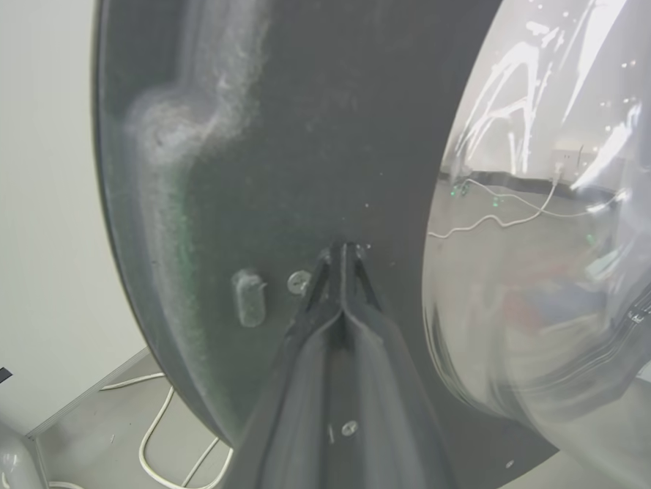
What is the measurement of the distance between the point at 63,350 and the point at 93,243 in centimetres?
22.1

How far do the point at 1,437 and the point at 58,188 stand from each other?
46.7cm

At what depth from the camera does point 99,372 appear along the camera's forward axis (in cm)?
78.3

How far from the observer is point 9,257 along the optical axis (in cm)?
60.4

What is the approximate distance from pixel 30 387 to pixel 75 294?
195 millimetres

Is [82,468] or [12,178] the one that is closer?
[12,178]

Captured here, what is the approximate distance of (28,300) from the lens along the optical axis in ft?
2.118

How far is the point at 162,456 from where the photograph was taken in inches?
28.38

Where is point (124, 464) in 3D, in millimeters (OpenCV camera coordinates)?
(-386, 423, 723)

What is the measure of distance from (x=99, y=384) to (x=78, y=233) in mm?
344

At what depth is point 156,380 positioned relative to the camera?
886mm

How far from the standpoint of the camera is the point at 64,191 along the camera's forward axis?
0.608 m

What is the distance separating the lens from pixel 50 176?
0.583m

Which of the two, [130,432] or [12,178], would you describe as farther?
[130,432]

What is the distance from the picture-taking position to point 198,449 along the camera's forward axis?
2.347 ft

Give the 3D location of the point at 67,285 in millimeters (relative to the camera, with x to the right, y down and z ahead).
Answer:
(-463, 74, 679)

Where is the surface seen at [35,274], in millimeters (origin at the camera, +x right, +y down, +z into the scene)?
(-490, 51, 639)

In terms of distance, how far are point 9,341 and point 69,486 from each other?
0.978ft

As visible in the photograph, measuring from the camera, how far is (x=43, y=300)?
2.169ft

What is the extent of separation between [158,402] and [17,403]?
0.248 metres
